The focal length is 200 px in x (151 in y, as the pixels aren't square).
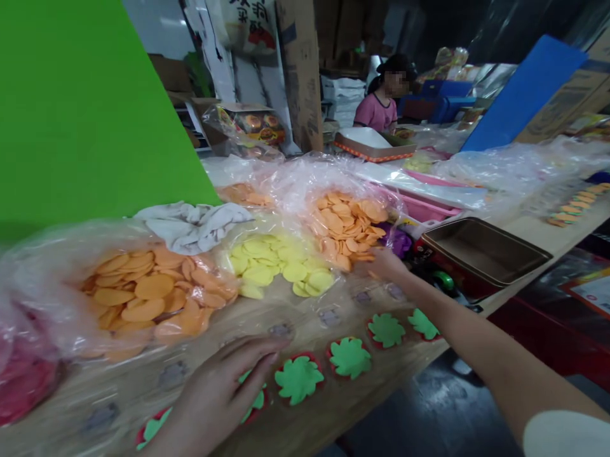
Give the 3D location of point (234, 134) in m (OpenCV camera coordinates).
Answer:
(-0.306, -0.548, 0.907)

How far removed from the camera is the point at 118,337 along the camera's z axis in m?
0.39

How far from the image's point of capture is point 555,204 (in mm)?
746

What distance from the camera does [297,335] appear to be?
381 mm

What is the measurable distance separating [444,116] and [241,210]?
2570 millimetres

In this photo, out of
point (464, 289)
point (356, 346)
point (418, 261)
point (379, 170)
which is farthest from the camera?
point (379, 170)

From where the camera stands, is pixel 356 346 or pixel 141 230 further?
pixel 141 230

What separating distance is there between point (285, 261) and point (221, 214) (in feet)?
0.70

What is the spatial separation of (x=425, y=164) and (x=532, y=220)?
1.836ft

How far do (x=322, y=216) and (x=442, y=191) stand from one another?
0.35 meters

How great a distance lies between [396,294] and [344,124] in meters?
3.67

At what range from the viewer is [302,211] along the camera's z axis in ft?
1.60

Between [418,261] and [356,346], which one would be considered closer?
[356,346]

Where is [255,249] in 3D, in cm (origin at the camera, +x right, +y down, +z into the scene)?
(-11.8, 6.6, 49.7)

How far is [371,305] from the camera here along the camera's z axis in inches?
16.37

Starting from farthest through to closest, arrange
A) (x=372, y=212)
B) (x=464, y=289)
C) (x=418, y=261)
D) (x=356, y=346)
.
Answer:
(x=372, y=212) → (x=418, y=261) → (x=464, y=289) → (x=356, y=346)

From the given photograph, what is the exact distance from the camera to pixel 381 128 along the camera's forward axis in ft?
4.75

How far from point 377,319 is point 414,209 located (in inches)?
15.30

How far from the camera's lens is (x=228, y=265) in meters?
0.44

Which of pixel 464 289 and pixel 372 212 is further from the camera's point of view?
pixel 372 212

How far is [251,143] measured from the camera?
0.89 m

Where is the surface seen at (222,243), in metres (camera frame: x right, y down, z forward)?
(-0.163, 0.040, 0.419)

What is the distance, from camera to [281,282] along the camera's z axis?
1.581 feet
